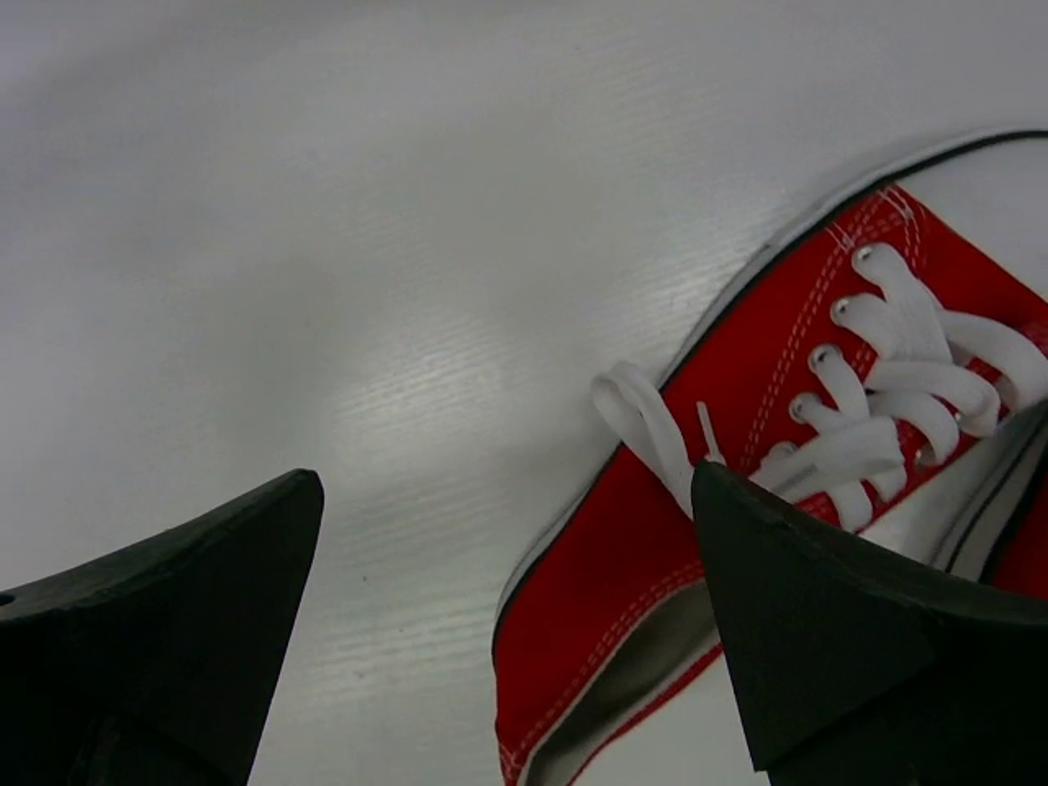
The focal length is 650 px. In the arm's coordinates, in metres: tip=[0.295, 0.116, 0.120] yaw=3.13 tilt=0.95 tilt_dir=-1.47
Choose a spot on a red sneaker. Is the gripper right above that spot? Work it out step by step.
Red sneaker: pixel (875, 343)
Going straight down, the gripper lands at: (557, 465)
Error right in the image: about 0.096 m
Error up in the image: about 0.034 m
Image right, in the arm's axes = (cos(yaw), sin(yaw)) = (cos(3.13), sin(3.13)) = (-1.000, 0.012)
Image up, in the arm's axes = (-sin(yaw), cos(yaw)) = (-0.012, -1.000)
Move = error right * image right + error up * image up = 0.096 * (-1.000, 0.012) + 0.034 * (-0.012, -1.000) = (-0.096, -0.033) m
Target = tip + move = (0.295, 0.116) + (-0.096, -0.033) = (0.199, 0.083) m
Distance to move = sqrt((-0.096)^2 + (-0.033)^2) = 0.102 m
Lined up (within 0.02 m)? 0.102 >= 0.02, so no
